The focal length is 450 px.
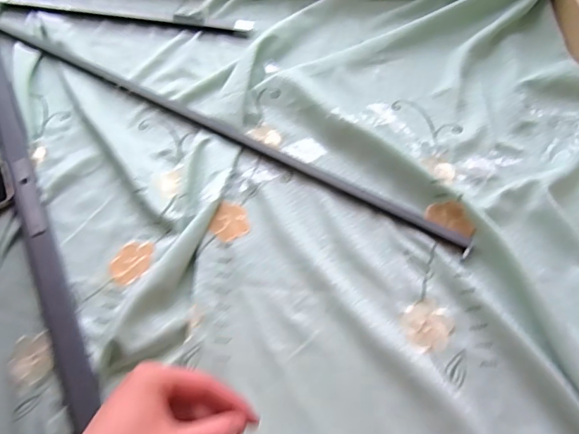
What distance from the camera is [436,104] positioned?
0.703m

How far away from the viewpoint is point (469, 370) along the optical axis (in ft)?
1.616

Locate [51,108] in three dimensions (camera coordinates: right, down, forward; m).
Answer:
(-0.391, -0.178, 0.704)

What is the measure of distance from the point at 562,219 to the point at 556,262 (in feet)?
0.177

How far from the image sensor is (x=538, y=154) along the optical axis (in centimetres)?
64.5

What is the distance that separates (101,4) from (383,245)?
0.718 m

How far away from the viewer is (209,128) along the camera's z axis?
66.8 cm

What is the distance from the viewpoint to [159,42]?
0.790 metres

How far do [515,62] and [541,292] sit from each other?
404 millimetres

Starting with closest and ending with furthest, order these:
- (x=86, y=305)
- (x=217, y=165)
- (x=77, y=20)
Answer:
(x=86, y=305), (x=217, y=165), (x=77, y=20)

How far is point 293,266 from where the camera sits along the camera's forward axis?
0.555m

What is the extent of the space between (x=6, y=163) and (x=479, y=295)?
648mm

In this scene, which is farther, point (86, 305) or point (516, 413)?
point (86, 305)

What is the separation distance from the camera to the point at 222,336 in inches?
19.70

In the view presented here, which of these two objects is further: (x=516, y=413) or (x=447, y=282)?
(x=447, y=282)

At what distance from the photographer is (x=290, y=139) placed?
2.195ft

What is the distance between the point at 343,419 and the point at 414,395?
0.249 feet

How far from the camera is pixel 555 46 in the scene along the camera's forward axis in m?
0.747

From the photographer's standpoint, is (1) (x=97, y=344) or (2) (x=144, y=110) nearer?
(1) (x=97, y=344)

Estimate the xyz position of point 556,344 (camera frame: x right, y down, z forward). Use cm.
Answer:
(27.3, 13.2, 48.7)

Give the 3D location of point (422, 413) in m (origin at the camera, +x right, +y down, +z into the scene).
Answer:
(0.131, 0.198, 0.463)

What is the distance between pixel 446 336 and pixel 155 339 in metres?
0.323

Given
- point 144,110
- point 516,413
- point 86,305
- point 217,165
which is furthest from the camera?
point 144,110
